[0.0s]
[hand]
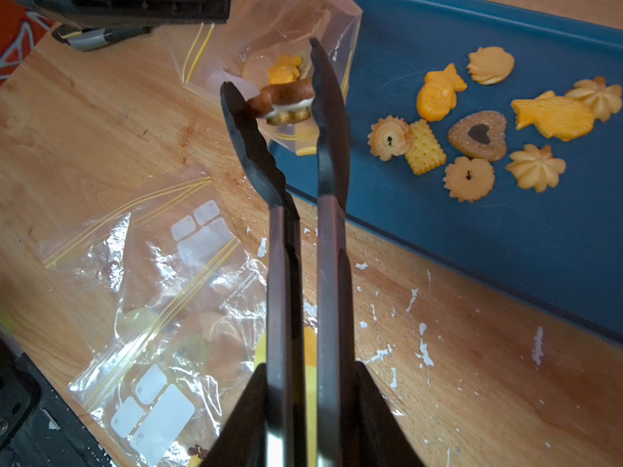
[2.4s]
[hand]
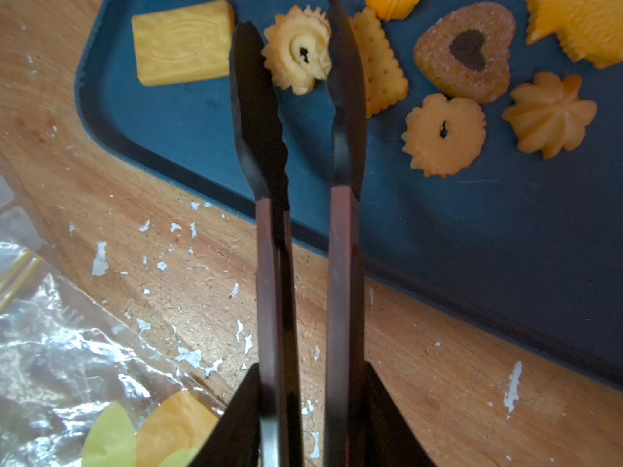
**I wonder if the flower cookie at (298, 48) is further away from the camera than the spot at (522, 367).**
No

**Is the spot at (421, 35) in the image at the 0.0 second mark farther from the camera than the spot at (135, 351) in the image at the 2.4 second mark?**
Yes

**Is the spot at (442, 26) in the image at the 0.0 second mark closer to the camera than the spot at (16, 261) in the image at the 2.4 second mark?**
No

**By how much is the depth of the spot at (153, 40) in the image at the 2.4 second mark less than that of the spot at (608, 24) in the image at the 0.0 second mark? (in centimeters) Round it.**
12 centimeters

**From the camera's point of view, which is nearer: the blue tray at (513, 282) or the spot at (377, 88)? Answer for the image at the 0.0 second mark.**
The blue tray at (513, 282)

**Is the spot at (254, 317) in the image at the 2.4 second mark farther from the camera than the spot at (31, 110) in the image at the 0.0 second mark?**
No

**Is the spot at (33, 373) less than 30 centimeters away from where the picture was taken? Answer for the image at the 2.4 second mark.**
Yes

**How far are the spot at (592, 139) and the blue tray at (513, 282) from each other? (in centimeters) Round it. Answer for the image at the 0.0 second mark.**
15 centimeters

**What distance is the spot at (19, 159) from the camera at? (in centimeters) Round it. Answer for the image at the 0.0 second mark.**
35 centimeters

